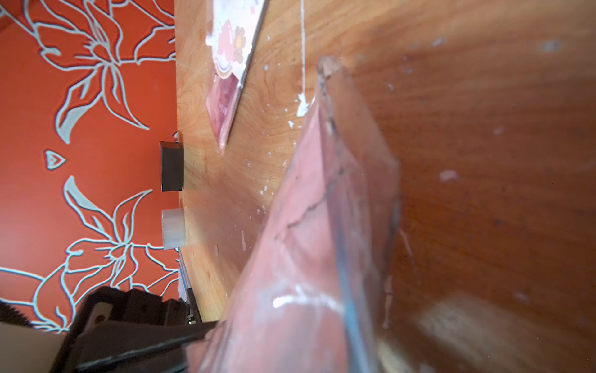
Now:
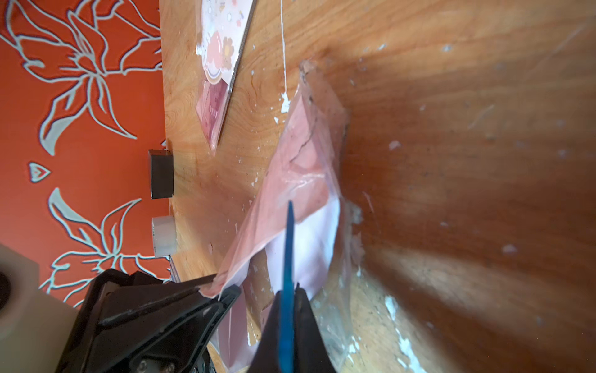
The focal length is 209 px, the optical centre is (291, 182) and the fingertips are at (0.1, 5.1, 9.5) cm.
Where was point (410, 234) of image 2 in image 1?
[465, 297]
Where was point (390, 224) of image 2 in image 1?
[433, 276]
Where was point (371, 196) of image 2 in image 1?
[408, 235]
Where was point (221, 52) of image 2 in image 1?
[233, 44]
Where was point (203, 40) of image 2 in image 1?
[213, 29]
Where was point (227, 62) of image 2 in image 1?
[238, 55]
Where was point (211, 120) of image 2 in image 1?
[220, 117]
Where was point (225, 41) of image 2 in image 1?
[237, 31]
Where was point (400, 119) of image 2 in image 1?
[460, 141]
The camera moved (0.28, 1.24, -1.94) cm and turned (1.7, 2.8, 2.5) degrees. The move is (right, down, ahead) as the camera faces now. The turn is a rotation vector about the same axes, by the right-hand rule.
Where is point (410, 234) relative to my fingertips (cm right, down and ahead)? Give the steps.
Match in image 1: (465, 297)
Lens distortion: small
With the camera's turn undone = (465, 297) rotated by (-1.7, -2.8, -2.5) degrees = (456, 293)
Disparity in y = 293 - 234 = 59 px
Pixels from centre = 293 - 182 = 111 px
Depth = (focal length · move down - pixels from centre · move ahead) / disparity = (209 · 1.24 - 111 · (-1.94)) / 59 = (259.16 - (-215.34)) / 59 = 474.5 / 59 = 8.0 cm
Right of the camera = (x - centre x) · depth / focal length = (410 - 291) · 8.0 / 209 = 4.6 cm
Down from the camera = (y - centre y) · depth / focal length = (234 - 182) · 8.0 / 209 = 2.0 cm
Offset = (right, down, depth) - fingertips = (4.6, 2.0, 8.0) - (0.1, 5.1, 9.5) = (4.5, -3.1, -1.5) cm
Between the fingers? no
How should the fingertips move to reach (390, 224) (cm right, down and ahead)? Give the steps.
Match in image 1: (433, 276)
Lens distortion: small
With the camera's turn undone = (433, 276) rotated by (-1.7, -2.8, -2.5) degrees = (424, 274)
Disparity in y = 274 - 224 = 50 px
Pixels from centre = 274 - 182 = 92 px
Depth = (focal length · move down - pixels from centre · move ahead) / disparity = (209 · 1.24 - 92 · (-1.94)) / 50 = (259.16 - (-178.48)) / 50 = 437.64 / 50 = 8.8 cm
Right of the camera ≈ 4.1 cm
Down from the camera ≈ 1.6 cm
Offset = (right, down, depth) - fingertips = (4.1, 1.6, 8.8) - (0.1, 5.1, 9.5) = (4.0, -3.5, -0.7) cm
Between the fingers? no
